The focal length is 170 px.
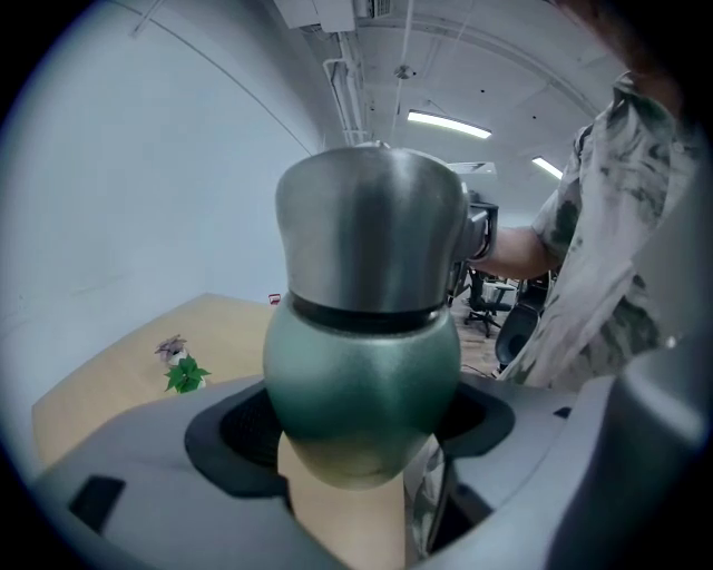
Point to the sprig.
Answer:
[184, 376]

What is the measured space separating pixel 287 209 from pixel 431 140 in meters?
5.902

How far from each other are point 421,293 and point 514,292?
9.837 ft

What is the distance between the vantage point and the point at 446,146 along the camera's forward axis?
12.355ft

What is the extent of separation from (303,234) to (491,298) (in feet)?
9.487

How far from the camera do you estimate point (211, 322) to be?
57.8 cm

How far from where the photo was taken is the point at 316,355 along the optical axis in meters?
0.073

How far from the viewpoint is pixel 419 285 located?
76 millimetres

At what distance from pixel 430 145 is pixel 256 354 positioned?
243.60 inches

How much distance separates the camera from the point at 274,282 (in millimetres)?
1738

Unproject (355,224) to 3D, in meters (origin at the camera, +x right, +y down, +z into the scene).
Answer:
(-0.001, -0.026, 0.068)

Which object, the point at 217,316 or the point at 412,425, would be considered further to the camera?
the point at 217,316

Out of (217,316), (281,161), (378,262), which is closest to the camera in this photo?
(378,262)

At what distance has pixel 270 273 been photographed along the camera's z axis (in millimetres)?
1628

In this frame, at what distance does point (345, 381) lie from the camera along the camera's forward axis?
0.071 m

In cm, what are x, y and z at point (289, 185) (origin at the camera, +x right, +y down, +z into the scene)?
(-3.3, -5.0, 7.2)

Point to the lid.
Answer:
(373, 234)

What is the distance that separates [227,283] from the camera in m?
1.053

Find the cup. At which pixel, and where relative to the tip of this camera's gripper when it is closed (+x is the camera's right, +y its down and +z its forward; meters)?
(364,357), offset (-0.005, -0.022, -0.039)

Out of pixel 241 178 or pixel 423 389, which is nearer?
pixel 423 389
